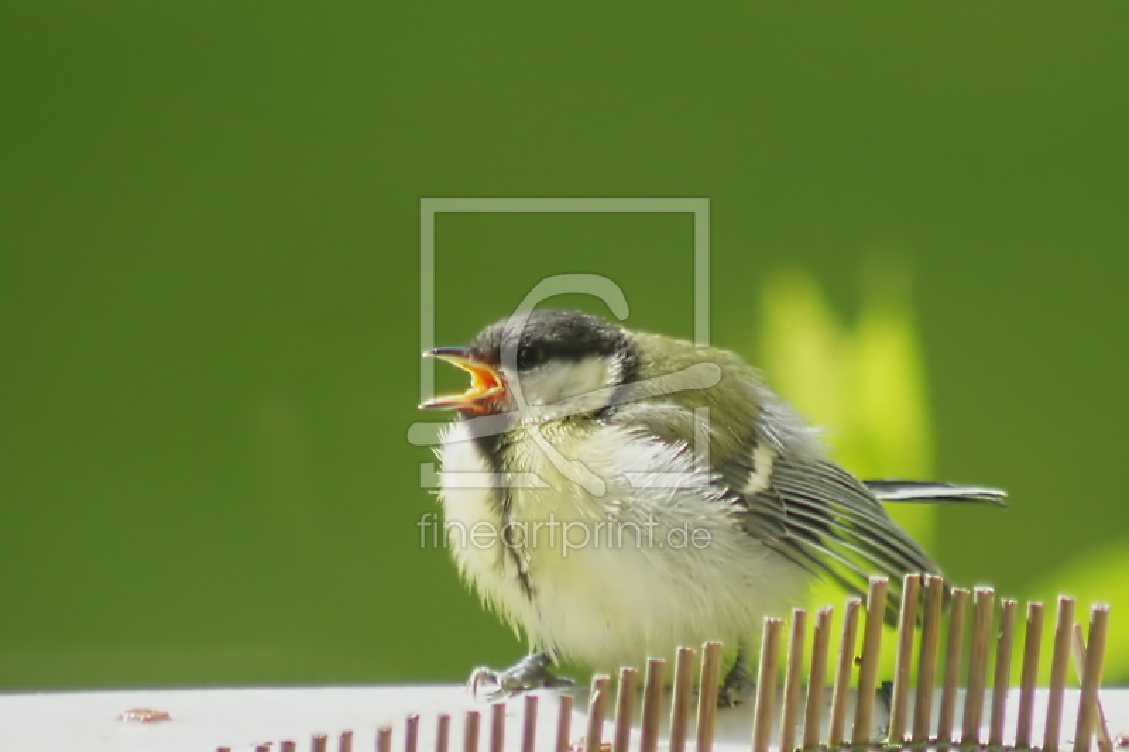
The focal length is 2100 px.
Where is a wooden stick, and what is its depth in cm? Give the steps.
Location: (870, 660)
Opposite edges: (860, 744), (879, 577)
Size in pixels = √((879 - 860)² + (744 - 577)²) = 168 px
Real size ≈ 2.6 cm
Distance = focal length · real size / size in pixels = 2100 · 2.6 / 168 = 32.5 cm
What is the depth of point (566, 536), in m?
0.398
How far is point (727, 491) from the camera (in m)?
0.419
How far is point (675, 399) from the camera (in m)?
0.429
